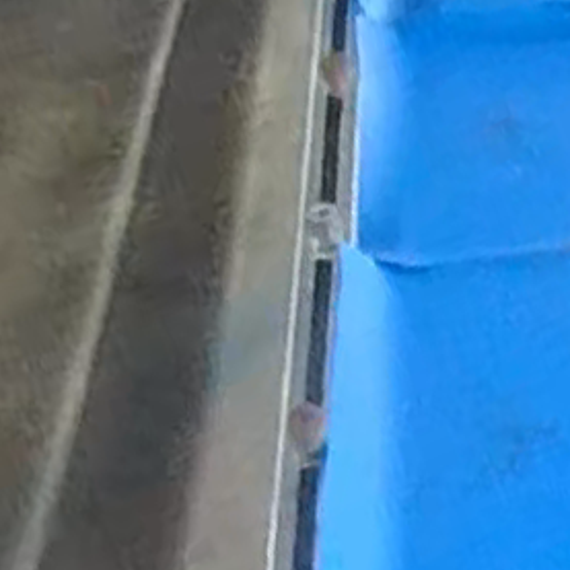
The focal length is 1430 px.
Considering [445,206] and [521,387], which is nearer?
[521,387]

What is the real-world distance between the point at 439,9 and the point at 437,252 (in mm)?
387

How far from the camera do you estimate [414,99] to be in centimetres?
134.9

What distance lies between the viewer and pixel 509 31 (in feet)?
4.746

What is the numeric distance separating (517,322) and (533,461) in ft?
0.499

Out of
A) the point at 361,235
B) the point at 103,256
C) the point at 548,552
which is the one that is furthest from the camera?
the point at 103,256

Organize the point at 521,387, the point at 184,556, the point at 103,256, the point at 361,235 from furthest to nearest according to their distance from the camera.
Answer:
1. the point at 103,256
2. the point at 184,556
3. the point at 361,235
4. the point at 521,387

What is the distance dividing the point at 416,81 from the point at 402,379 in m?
0.417

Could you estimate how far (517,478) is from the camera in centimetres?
97.0

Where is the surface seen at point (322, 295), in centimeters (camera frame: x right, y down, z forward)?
(3.0, 0.8, 114.3)

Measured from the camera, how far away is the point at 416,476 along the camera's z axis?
0.983 metres

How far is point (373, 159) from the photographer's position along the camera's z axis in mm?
1259

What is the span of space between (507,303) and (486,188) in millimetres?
159

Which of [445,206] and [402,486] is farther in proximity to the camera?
[445,206]

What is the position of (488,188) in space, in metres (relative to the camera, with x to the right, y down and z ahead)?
(0.179, -0.085, 1.243)

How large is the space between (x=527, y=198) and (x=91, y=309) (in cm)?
137.7

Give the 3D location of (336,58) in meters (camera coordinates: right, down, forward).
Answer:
(0.051, -0.224, 1.408)

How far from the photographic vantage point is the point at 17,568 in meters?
2.199

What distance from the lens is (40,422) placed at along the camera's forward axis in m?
2.392

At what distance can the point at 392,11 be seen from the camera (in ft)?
4.871

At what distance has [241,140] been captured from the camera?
9.477ft

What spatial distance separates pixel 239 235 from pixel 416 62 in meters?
1.447
